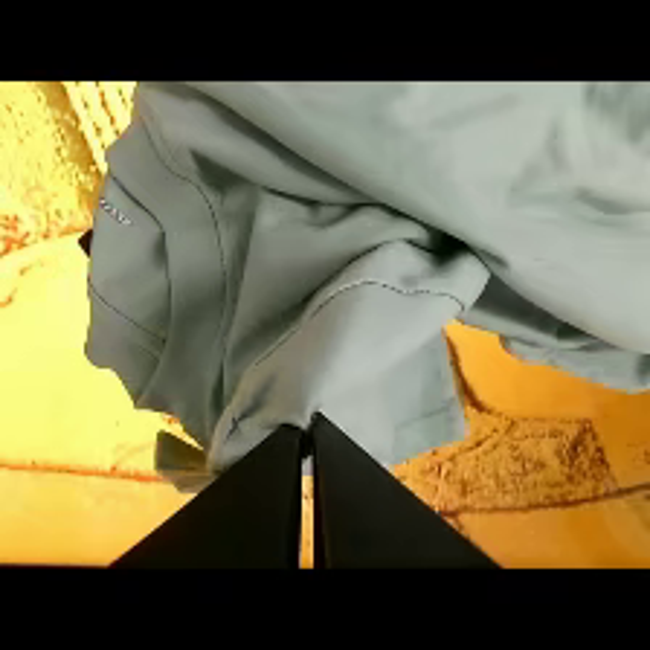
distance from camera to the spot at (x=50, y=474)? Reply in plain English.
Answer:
The spot at (x=50, y=474) appears at a camera distance of 318 mm.
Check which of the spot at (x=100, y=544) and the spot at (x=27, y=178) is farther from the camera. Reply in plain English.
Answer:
Of the spot at (x=100, y=544) and the spot at (x=27, y=178), the one farther from the camera is the spot at (x=100, y=544).
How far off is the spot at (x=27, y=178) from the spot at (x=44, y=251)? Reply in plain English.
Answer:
Taking depth into account, the spot at (x=44, y=251) and the spot at (x=27, y=178) are 30 mm apart.
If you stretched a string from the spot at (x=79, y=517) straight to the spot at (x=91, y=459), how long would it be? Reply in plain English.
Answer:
The estimated distance from the spot at (x=91, y=459) to the spot at (x=79, y=517) is 29 mm.
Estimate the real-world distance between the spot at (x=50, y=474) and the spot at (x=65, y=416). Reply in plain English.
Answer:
The spot at (x=65, y=416) lies at a distance from the spot at (x=50, y=474) of about 29 mm.
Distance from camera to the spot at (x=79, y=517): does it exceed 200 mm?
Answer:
yes
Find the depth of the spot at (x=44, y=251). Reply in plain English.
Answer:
The spot at (x=44, y=251) sits 295 mm from the camera.
